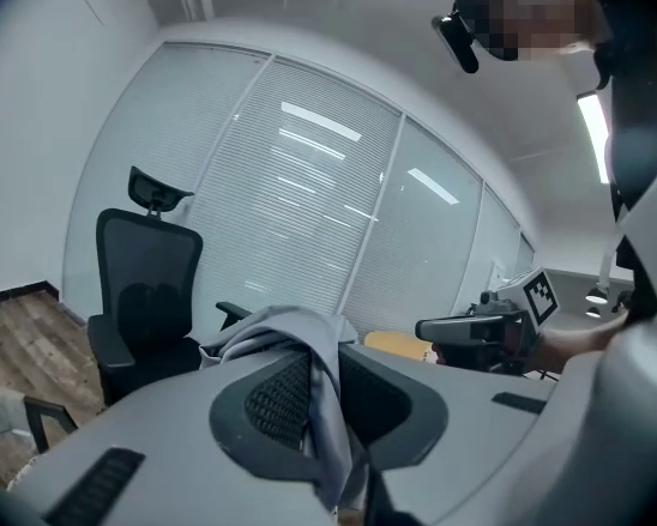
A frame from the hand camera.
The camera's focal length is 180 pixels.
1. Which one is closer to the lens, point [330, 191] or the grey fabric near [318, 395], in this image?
grey fabric near [318, 395]
